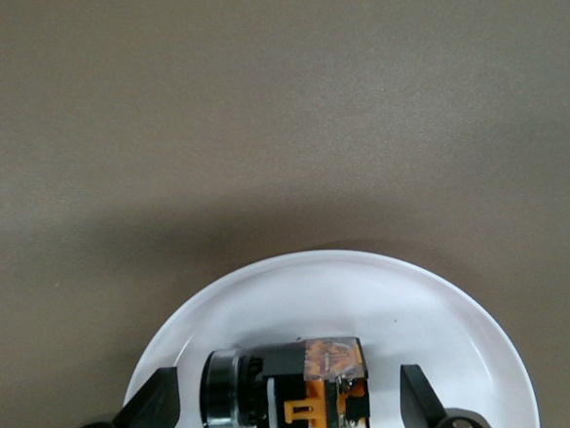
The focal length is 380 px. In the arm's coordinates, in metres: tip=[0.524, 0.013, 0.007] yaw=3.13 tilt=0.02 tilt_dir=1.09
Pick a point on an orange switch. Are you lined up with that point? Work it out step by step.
Orange switch: pixel (292, 390)
Going straight down, the gripper lands at: (288, 372)
Gap right in the image ≈ 0.003 m
Gap up in the image ≈ 0.003 m
Image right, in the arm's axes = (cos(yaw), sin(yaw)) = (cos(3.13), sin(3.13)) = (-1.000, 0.012)
Image up, in the arm's axes = (-sin(yaw), cos(yaw)) = (-0.012, -1.000)
Move = gap right × image right + gap up × image up = 0.003 × (-1.000, 0.012) + 0.003 × (-0.012, -1.000) = (-0.003, -0.003) m
New position = tip + move = (0.524, 0.013) + (-0.003, -0.003) = (0.521, 0.010) m
Distance to move = √((-0.003)² + (-0.003)²) = 0.004 m
Lined up (within 0.02 m)? 0.004 < 0.02, so yes
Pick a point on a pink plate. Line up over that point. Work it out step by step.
Pink plate: pixel (390, 292)
Going straight down, the gripper lands at: (288, 372)
Gap right in the image ≈ 0.045 m
Gap up in the image ≈ 0.035 m
Image right, in the arm's axes = (cos(yaw), sin(yaw)) = (cos(3.13), sin(3.13)) = (-1.000, 0.012)
Image up, in the arm's axes = (-sin(yaw), cos(yaw)) = (-0.012, -1.000)
Move = gap right × image right + gap up × image up = 0.045 × (-1.000, 0.012) + 0.035 × (-0.012, -1.000) = (-0.045, -0.034) m
New position = tip + move = (0.524, 0.013) + (-0.045, -0.034) = (0.479, -0.021) m
Distance to move = √((-0.045)² + (-0.034)²) = 0.056 m
Lined up already (within 0.02 m)? 0.056 ≥ 0.02, so no
